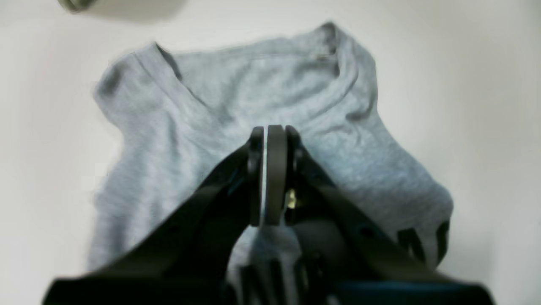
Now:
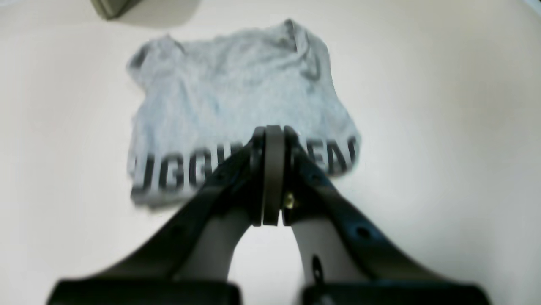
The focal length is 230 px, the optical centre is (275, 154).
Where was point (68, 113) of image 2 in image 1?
[14, 171]
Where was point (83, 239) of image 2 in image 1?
out of view
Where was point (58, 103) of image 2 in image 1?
[0, 152]
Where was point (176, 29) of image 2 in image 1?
[163, 25]
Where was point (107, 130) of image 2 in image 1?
[68, 203]
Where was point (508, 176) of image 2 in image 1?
out of view
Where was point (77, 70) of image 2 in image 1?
[27, 97]
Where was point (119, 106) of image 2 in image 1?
[85, 161]
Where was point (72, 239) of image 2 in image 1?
out of view
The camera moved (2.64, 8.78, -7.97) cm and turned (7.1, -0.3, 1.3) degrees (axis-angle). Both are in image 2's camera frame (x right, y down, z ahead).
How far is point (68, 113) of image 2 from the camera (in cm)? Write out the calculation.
Match in image 1: (14, 171)
Lens distortion: too large to triangulate
Depth by eye: about 26.0 cm
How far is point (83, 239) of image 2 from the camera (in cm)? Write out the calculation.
Match in image 1: out of view, so can't triangulate
Depth by eye: about 18.6 cm
